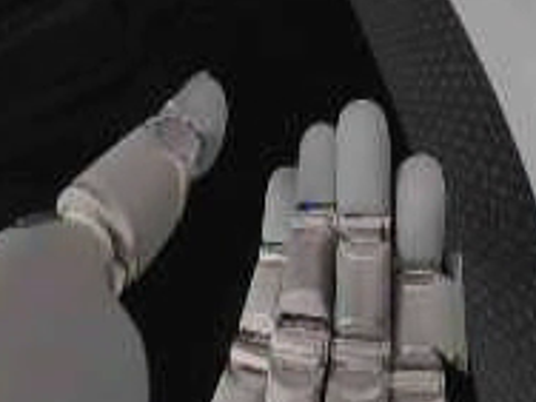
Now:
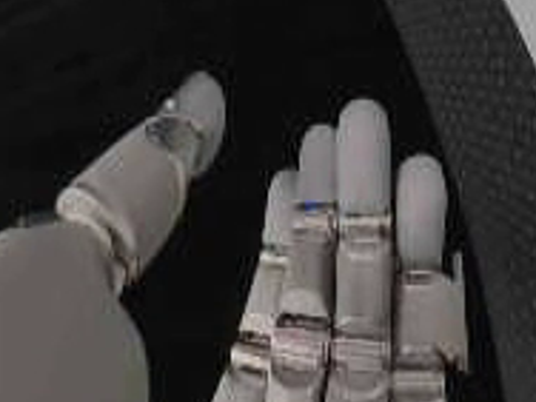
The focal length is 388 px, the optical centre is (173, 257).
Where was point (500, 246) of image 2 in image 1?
[461, 235]
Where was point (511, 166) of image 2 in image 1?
[467, 159]
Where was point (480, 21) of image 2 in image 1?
[436, 29]
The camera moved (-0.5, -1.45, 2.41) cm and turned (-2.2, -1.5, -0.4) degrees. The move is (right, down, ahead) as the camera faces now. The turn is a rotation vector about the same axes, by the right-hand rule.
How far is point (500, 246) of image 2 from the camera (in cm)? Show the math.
In image 1: (461, 235)
Lens distortion: too large to triangulate
Estimated depth: about 20.7 cm
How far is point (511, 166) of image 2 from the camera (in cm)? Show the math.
In image 1: (467, 159)
Lens distortion: too large to triangulate
Estimated depth: about 18.2 cm
